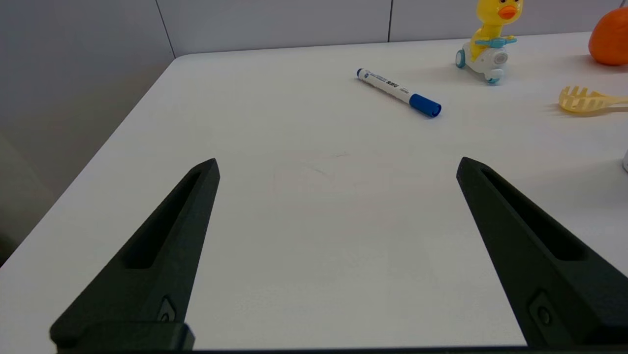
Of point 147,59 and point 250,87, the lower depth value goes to point 250,87.
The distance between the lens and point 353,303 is 8.2 inches.
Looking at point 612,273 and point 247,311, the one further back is point 247,311.
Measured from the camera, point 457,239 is 9.6 inches away.
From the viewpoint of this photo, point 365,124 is 14.8 inches away.
